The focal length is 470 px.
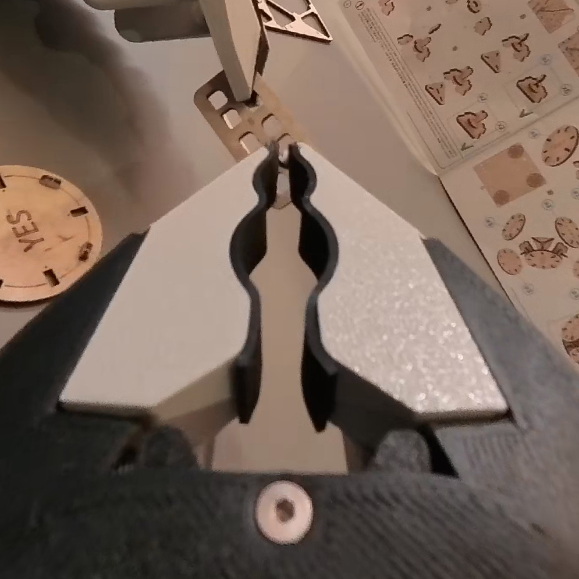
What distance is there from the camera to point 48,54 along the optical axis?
19.4 centimetres

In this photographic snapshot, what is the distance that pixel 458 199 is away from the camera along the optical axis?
0.358m

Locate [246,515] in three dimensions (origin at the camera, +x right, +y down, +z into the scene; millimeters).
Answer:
(-5, 22, 56)

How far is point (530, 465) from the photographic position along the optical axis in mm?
64

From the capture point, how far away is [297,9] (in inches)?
13.76

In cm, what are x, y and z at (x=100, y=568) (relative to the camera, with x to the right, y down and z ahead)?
(-1.8, 2.6, 5.3)

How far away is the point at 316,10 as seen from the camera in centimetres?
37.1

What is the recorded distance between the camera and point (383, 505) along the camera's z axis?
0.057 metres

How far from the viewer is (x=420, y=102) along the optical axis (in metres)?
0.359

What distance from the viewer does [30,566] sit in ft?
0.173

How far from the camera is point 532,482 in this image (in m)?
0.063
